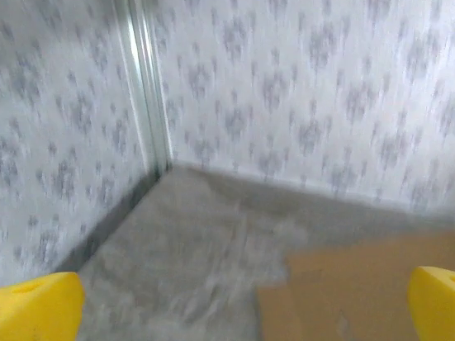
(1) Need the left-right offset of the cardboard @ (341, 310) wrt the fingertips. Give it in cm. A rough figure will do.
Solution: 11 to the right
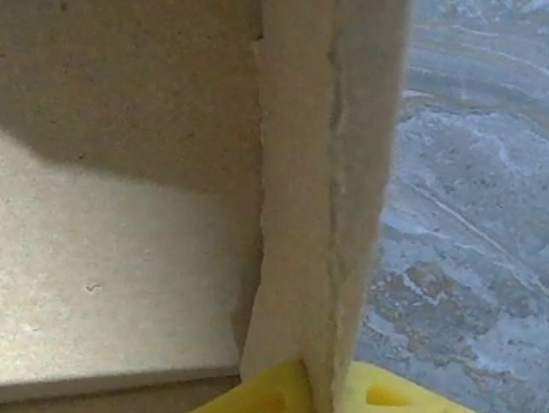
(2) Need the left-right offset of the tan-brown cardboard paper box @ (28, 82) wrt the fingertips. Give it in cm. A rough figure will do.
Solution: 5 to the left
